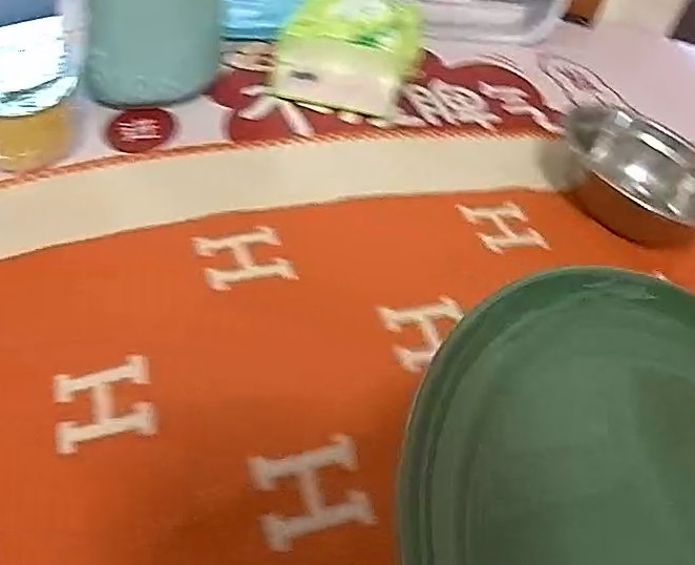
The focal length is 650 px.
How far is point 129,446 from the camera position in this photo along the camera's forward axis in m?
0.275

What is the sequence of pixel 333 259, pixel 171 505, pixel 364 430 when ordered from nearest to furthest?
pixel 171 505
pixel 364 430
pixel 333 259

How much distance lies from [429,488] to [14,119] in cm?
38.3

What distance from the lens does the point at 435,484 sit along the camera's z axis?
0.410 feet

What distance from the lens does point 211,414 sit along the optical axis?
29.3 cm

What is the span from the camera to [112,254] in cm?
36.0

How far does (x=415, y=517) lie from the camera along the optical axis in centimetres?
11.5

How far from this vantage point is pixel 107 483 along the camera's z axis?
0.261 metres

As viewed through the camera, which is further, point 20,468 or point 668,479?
point 20,468

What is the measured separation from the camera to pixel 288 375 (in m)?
0.315

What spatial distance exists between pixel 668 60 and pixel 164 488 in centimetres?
85.0

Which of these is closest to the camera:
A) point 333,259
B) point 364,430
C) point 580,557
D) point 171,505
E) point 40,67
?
point 580,557

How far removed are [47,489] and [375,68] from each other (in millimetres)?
366

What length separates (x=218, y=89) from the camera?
1.665 ft

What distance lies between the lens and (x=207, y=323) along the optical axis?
0.331 meters

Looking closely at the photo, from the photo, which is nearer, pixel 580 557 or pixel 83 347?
pixel 580 557

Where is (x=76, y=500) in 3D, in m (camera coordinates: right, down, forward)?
(-0.122, 0.086, 0.253)

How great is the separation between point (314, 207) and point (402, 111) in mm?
159

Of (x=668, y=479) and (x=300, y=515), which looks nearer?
(x=668, y=479)

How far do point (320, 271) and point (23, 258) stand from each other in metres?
0.179

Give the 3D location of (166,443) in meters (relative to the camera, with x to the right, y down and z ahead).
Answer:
(-0.084, 0.068, 0.279)

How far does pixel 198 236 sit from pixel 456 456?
27.7 cm

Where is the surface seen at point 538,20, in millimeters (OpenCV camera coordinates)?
(196, -307, 672)
